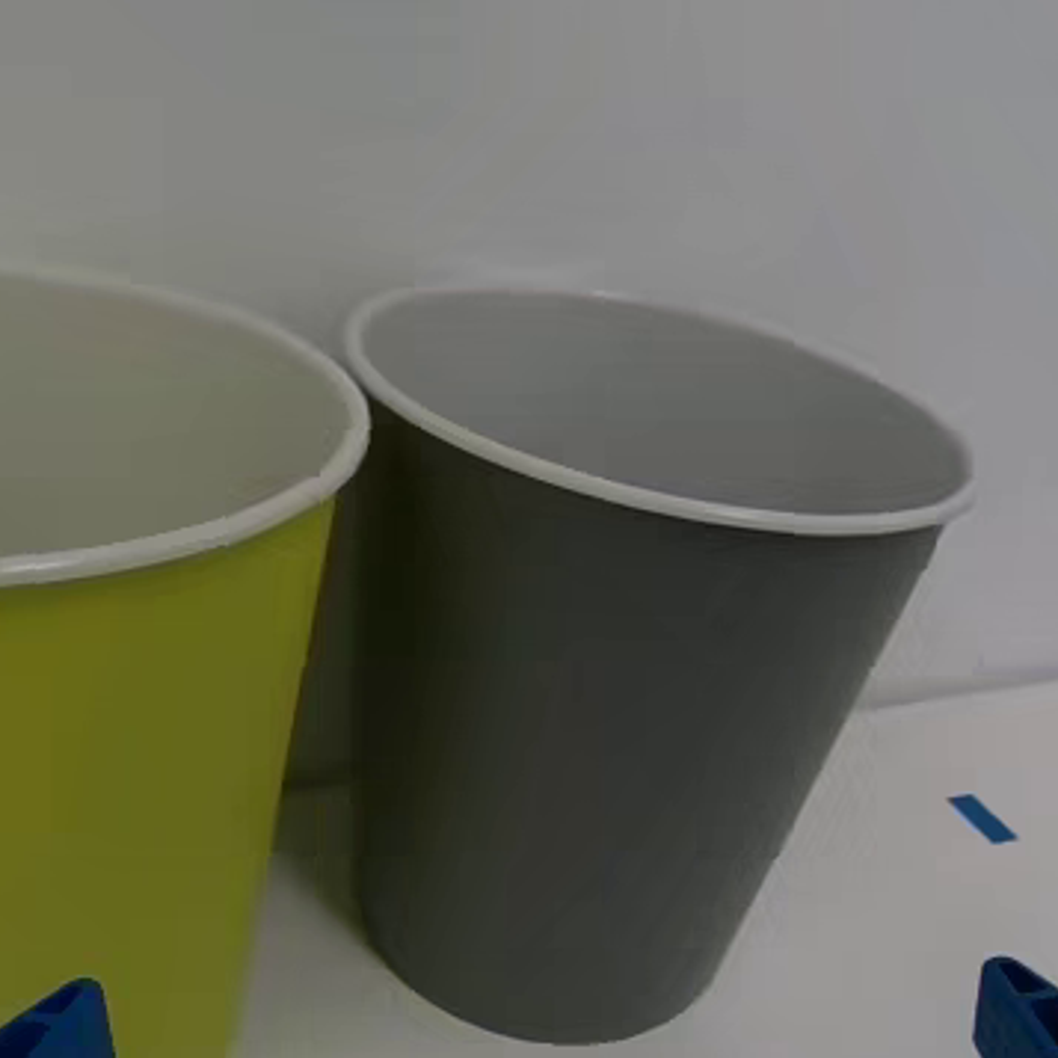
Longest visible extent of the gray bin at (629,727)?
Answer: 279 mm
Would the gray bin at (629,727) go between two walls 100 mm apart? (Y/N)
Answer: N
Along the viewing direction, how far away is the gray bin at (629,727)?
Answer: 341 mm
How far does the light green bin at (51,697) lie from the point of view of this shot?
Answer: 229 mm
